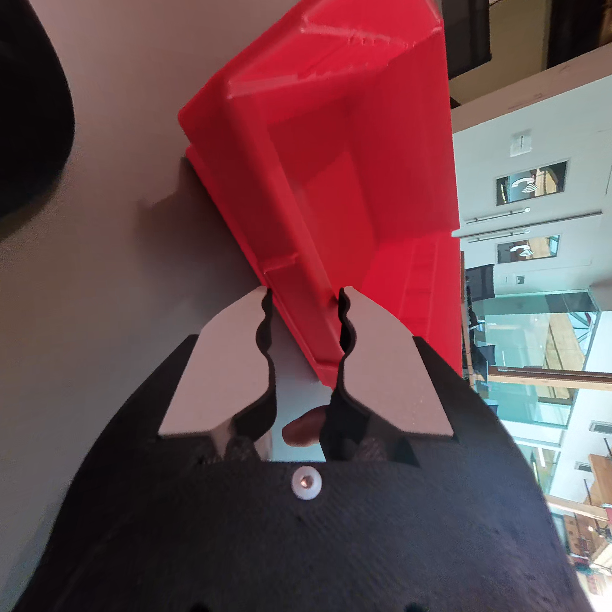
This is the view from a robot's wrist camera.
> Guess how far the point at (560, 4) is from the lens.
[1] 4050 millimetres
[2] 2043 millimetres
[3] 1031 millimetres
1
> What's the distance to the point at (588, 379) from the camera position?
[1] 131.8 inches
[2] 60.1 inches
1
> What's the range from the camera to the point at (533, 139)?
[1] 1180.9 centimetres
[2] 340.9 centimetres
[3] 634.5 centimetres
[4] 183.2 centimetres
2
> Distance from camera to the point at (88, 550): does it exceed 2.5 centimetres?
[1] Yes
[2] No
1
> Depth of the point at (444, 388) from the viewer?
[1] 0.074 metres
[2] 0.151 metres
1
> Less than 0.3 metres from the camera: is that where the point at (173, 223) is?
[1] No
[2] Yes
2
